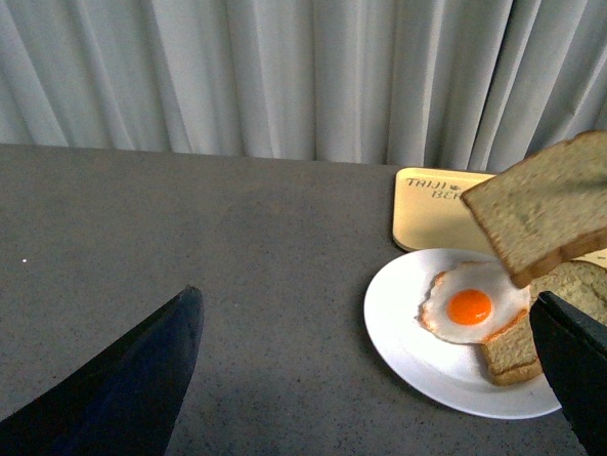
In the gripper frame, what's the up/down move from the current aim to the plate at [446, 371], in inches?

down 8.9

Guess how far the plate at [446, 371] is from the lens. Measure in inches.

14.1

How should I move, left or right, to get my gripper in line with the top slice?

right

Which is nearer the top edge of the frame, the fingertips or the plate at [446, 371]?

The fingertips

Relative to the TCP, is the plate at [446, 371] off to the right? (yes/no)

Yes

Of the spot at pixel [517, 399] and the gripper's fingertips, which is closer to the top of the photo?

The gripper's fingertips

